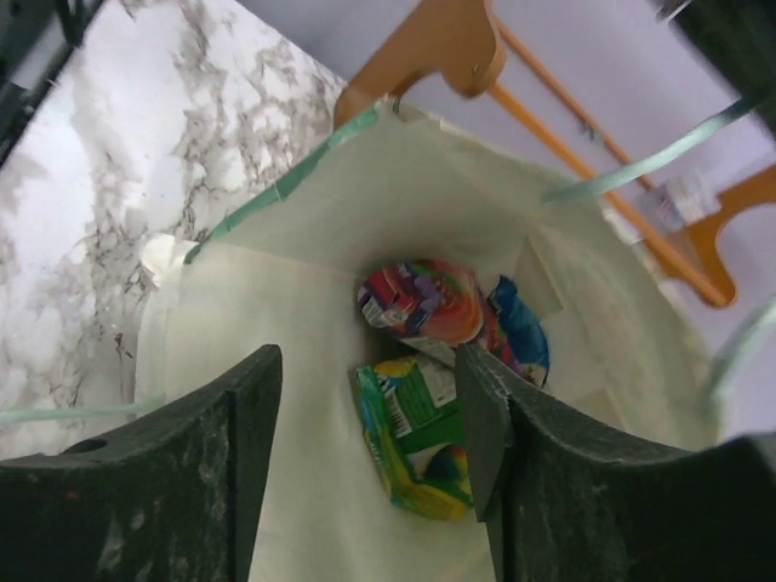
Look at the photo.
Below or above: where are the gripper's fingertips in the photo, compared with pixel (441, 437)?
Above

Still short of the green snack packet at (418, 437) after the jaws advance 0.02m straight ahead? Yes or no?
Yes

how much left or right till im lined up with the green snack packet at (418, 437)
Right 0.026m

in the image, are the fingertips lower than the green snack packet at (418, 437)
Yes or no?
No

